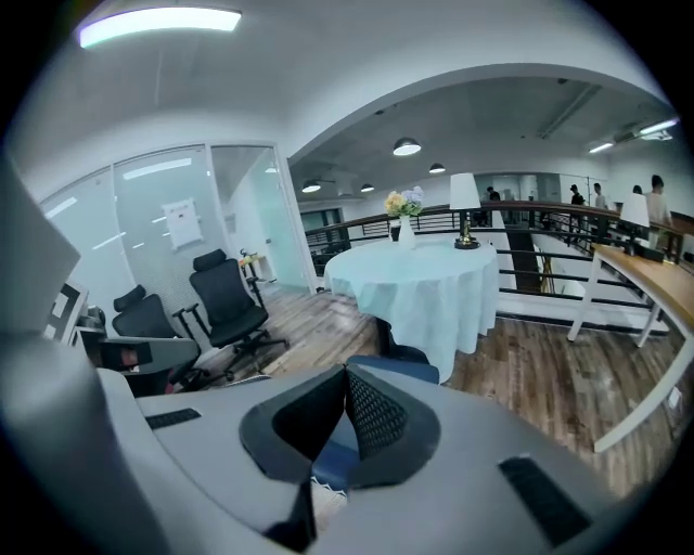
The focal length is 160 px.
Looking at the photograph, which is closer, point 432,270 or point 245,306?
point 432,270

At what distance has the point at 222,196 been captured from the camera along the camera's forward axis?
169.5 centimetres

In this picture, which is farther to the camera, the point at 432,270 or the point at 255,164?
the point at 255,164

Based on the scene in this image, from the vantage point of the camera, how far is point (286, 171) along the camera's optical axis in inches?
80.03

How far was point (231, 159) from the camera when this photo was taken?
5.130ft

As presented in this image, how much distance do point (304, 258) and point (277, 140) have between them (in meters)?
1.85

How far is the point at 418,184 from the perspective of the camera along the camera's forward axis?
5023 mm

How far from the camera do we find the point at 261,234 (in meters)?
2.84

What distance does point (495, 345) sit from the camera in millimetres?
925

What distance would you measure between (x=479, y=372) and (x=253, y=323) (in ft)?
5.39

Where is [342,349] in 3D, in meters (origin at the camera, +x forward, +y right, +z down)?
(1.323, -0.044, 0.560)

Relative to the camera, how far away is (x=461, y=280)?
512 millimetres

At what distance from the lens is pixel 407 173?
192.64 inches

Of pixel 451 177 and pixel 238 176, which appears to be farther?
pixel 238 176

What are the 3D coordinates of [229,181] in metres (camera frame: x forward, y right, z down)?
(1.694, -1.562, -1.347)

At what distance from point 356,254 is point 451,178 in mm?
711

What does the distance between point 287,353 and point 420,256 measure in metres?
1.36

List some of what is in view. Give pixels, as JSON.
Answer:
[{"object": "chair", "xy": [396, 371]}]
